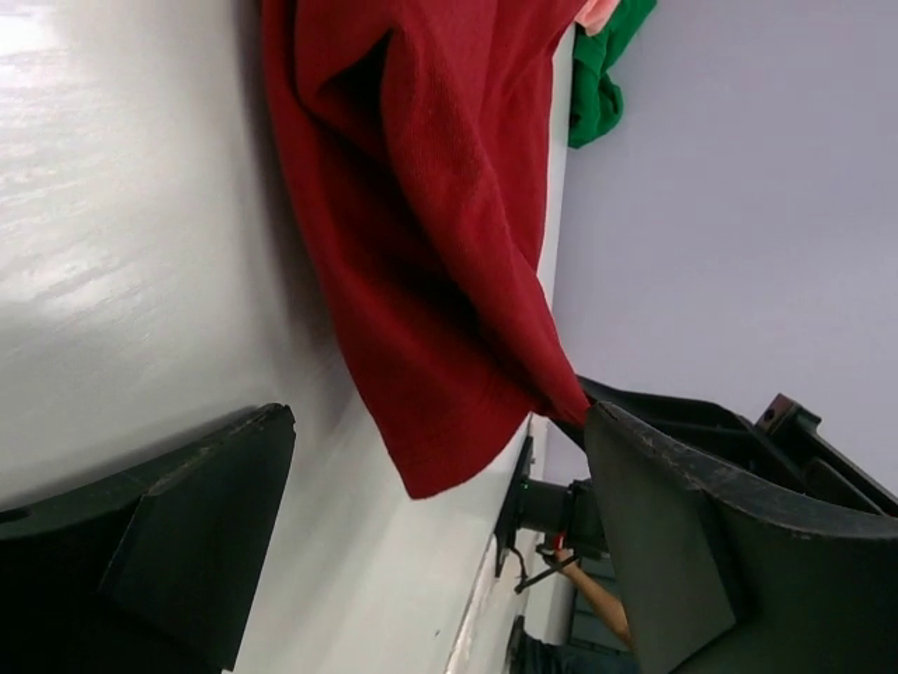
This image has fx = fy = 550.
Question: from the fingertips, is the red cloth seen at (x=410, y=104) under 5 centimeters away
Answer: nope

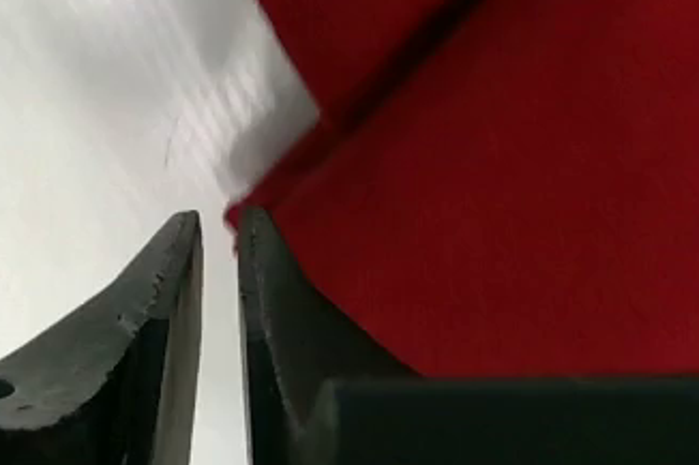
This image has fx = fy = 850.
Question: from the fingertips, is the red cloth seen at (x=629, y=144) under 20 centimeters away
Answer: yep

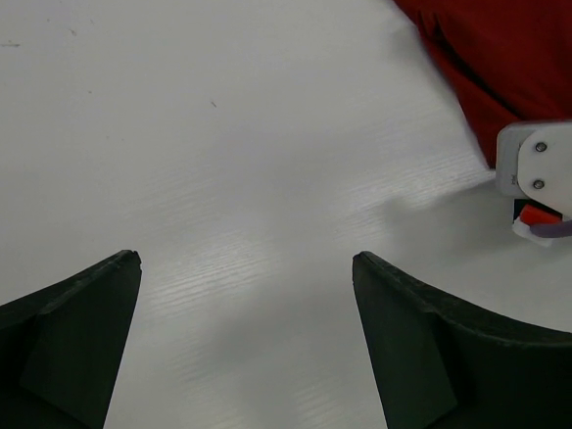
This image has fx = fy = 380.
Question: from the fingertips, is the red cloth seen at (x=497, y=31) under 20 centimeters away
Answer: nope

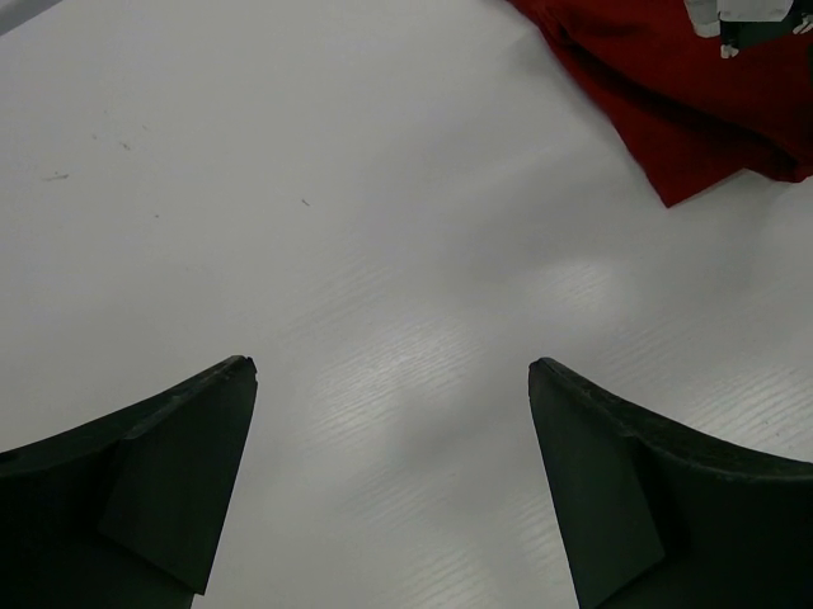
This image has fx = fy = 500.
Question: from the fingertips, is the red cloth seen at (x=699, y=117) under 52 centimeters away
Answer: yep

